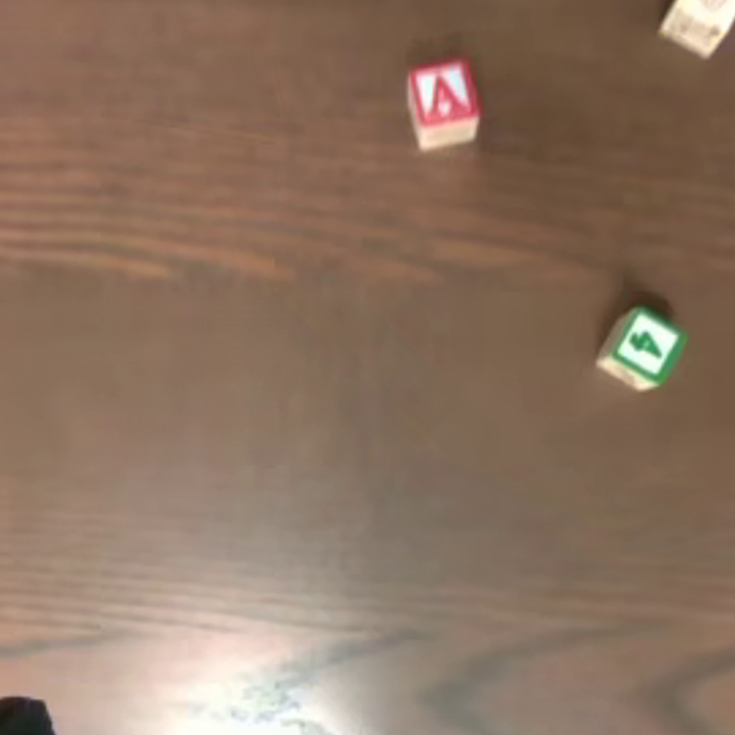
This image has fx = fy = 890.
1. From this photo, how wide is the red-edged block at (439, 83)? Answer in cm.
3.3
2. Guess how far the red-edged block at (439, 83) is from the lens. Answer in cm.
43.0
